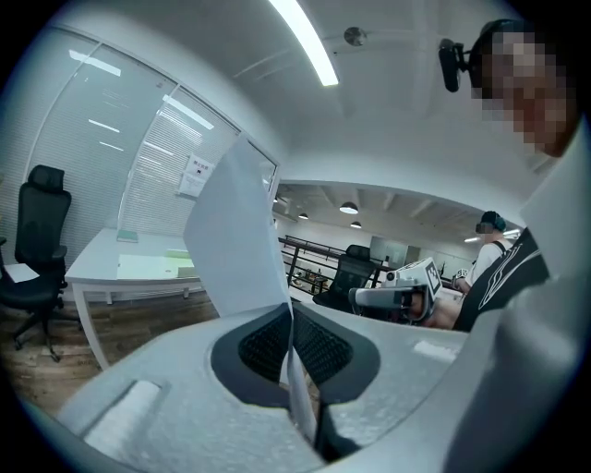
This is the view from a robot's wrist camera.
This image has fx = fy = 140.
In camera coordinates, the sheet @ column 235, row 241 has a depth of 11 centimeters.
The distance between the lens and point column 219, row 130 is 145 centimeters.
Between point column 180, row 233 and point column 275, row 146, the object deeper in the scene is point column 275, row 146.
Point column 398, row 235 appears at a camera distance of 498 centimeters.
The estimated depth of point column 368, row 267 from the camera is 165 centimeters.
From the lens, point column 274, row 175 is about 258 centimeters away.
